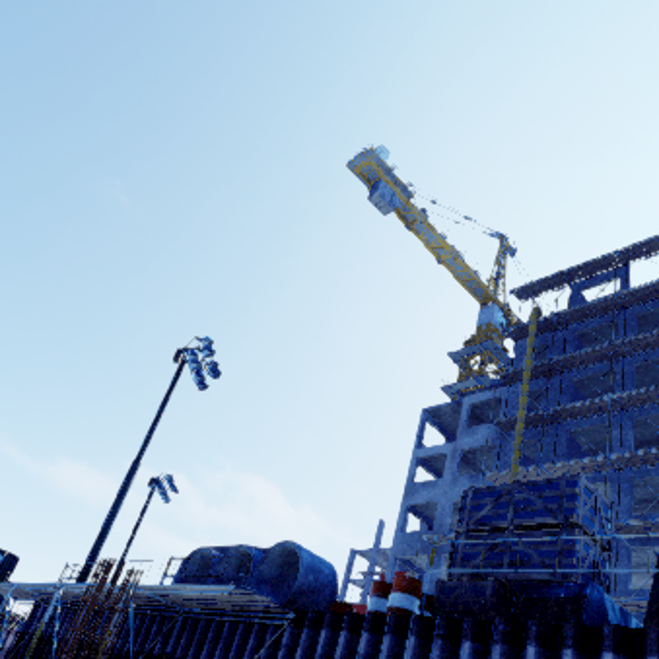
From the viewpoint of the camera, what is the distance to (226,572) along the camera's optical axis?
15.1 meters

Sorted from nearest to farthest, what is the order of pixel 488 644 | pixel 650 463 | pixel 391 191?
1. pixel 488 644
2. pixel 650 463
3. pixel 391 191

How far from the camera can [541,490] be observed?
34.0 feet

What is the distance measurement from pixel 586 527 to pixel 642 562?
1161 inches

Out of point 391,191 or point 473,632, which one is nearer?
point 473,632

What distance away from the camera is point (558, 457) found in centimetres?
3835

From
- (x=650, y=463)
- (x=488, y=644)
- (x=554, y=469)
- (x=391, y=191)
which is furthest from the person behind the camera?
(x=391, y=191)

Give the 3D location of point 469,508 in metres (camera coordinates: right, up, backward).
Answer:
(2.54, -3.33, -11.10)

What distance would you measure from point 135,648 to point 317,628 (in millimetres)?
6283

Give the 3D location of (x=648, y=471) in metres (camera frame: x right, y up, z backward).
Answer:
(17.37, -8.00, -33.82)

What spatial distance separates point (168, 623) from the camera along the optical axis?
14.0 metres

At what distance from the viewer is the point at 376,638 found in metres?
9.71

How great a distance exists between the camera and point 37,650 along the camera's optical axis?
18237 millimetres

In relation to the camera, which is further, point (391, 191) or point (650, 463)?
point (391, 191)

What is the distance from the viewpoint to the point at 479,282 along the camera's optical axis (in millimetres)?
69900

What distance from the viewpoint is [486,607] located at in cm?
946

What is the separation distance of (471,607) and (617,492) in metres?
28.4

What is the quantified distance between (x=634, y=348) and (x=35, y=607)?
35.3 meters

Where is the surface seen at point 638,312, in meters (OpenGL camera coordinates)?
(19.88, 0.75, -41.31)

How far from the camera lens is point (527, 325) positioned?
150 ft

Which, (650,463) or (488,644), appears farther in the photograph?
(650,463)

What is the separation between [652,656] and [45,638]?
1801cm

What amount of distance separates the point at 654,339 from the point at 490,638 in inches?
1345
